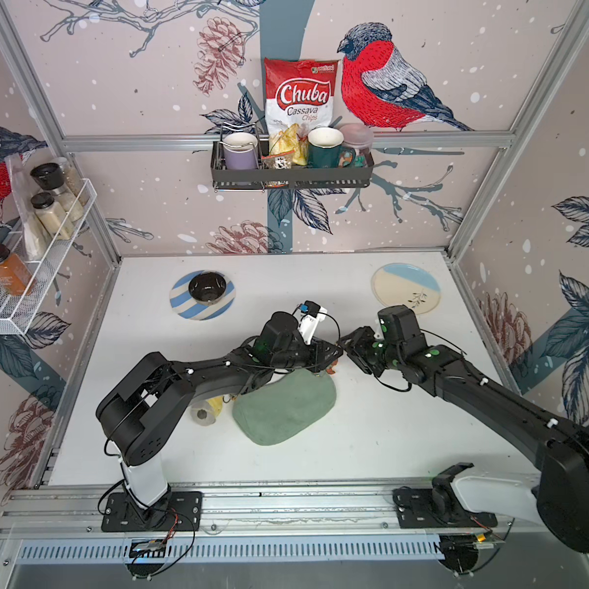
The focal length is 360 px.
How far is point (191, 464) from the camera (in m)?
0.817
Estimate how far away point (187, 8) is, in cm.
76.2
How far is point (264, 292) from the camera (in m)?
1.128
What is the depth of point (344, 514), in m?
0.747
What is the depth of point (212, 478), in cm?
80.1
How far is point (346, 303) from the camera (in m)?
1.101
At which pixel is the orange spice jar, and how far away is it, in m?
(2, 262), 0.658 m
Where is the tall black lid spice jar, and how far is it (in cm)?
(51, 177), 79.4 cm
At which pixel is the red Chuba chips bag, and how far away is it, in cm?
(297, 91), 79.1 cm
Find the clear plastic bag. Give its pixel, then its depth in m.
(20, 163), 0.835 m
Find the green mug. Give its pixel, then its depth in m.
(326, 146), 0.807 m
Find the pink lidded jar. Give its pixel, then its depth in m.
(358, 138), 0.859 m
